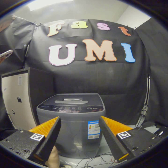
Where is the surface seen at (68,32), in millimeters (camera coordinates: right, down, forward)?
(-177, -731, 723)

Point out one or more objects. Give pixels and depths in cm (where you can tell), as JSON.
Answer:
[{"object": "phone", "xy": [7, 53]}, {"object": "washing machine", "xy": [72, 121], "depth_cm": 30.1}, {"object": "taller cabinet", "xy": [19, 100], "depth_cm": 31.8}]

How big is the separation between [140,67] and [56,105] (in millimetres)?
936

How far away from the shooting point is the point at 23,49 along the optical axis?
0.615m

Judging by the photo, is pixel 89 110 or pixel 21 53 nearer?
pixel 89 110

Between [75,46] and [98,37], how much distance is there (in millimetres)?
290

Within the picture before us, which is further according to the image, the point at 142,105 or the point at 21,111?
the point at 142,105

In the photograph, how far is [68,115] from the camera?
0.305 m

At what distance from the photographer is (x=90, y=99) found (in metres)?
0.513

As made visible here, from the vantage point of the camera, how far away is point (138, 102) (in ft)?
2.336

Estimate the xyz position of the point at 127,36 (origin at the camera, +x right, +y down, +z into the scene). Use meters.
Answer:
(0.587, -0.733, 0.704)

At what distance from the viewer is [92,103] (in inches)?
17.31

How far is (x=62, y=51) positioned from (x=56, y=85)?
0.401 meters

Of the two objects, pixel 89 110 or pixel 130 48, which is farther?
pixel 130 48

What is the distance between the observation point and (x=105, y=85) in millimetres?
694

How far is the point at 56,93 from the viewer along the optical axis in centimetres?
69.8

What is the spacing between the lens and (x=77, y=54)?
2.301 ft

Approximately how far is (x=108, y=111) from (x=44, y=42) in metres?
1.186
